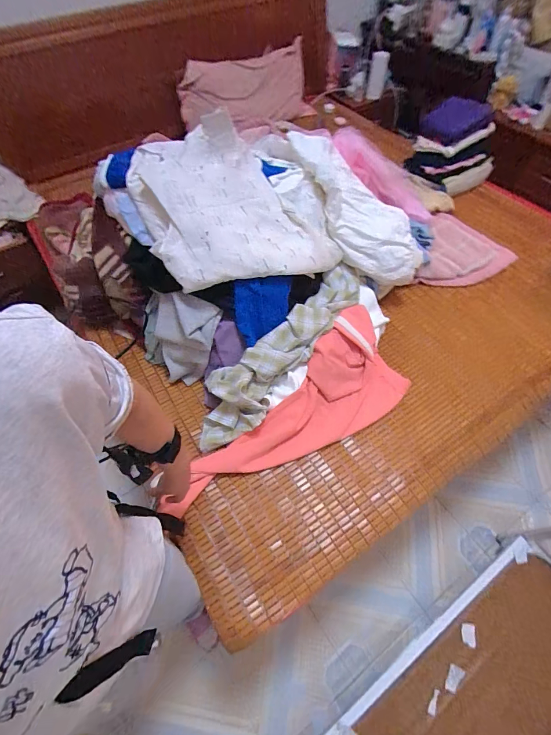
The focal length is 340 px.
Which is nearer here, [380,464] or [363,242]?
[380,464]

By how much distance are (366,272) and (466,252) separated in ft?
1.641

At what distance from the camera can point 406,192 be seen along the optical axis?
1.184 metres

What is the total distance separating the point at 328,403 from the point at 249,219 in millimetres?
529

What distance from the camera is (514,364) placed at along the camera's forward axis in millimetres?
1023

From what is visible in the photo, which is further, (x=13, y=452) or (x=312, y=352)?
(x=312, y=352)

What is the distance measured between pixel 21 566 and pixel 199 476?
0.664 m

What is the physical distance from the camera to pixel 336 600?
3.682 ft

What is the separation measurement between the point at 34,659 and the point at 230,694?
111.7cm

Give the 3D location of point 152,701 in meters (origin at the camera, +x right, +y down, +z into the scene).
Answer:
(-0.363, 0.986, 1.007)

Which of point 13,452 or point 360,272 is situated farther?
point 360,272

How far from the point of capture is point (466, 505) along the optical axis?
1.272 m

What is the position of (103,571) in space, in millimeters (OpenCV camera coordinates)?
(-150, 178, 296)

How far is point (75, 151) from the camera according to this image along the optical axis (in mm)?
1705

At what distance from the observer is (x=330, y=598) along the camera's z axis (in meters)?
1.126

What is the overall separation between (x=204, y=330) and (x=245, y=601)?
63.2cm

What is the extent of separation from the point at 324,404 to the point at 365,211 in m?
0.588

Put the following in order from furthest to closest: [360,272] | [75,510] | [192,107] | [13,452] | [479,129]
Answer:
[192,107] → [479,129] → [360,272] → [75,510] → [13,452]

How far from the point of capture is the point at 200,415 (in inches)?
37.35

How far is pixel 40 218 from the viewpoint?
4.493ft

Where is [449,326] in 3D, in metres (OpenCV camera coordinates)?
(0.569, -0.134, 1.113)

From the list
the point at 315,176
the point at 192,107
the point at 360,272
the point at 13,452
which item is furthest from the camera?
the point at 192,107

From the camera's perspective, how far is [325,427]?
2.956 ft
